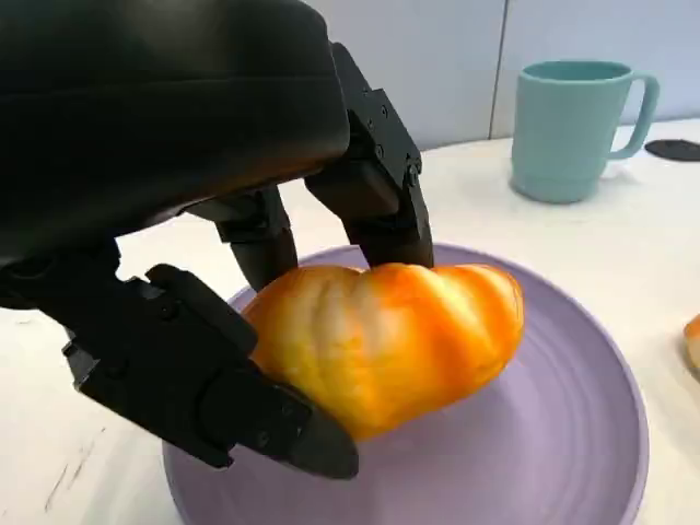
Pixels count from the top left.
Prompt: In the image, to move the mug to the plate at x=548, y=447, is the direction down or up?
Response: Down

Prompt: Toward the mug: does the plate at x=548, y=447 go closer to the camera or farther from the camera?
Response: Farther

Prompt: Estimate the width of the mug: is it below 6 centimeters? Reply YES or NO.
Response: NO

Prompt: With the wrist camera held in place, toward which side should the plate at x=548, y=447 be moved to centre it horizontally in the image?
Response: Left

